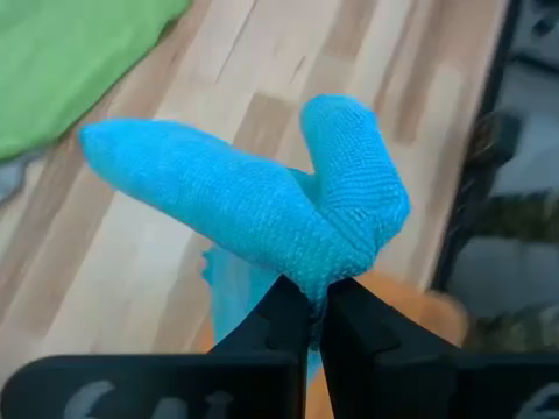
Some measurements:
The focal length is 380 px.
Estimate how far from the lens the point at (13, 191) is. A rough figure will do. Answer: Approx. 36 cm
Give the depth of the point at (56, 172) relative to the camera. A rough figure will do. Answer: Approx. 37 cm
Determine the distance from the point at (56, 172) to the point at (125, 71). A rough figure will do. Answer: Approx. 13 cm
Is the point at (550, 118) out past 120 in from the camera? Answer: No
